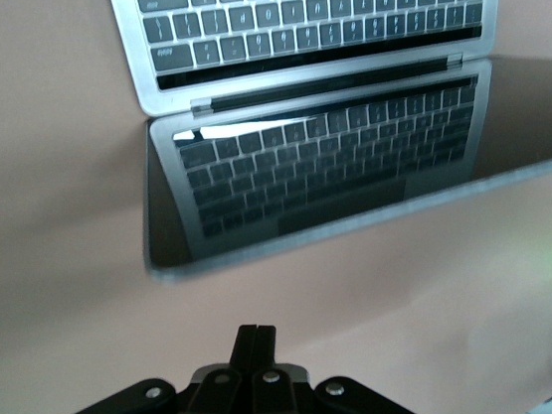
Depth estimate for the spot at (249,381), please.
A. 20.5 cm B. 35.3 cm C. 11.9 cm
Answer: C.
Which has the lower depth value, the spot at (379,368) or the spot at (257,196)?
A. the spot at (379,368) B. the spot at (257,196)
Answer: B.
Checking: how far is the spot at (68,20) from my camera right now?
A. 47.7 cm B. 186.8 cm C. 24.1 cm D. 94.4 cm
Answer: C.
quick check: the spot at (351,217) or the spot at (472,387) closer to cam?
A. the spot at (472,387) B. the spot at (351,217)
Answer: B.
At what distance from the camera does the spot at (501,394) appear?
A. 58.9 cm B. 121.2 cm
Answer: A.
What is the Euclidean distance between the spot at (501,394) and the spot at (351,217)?
A. 136.8 cm B. 294.3 cm C. 63.6 cm D. 633.4 cm
Answer: C.
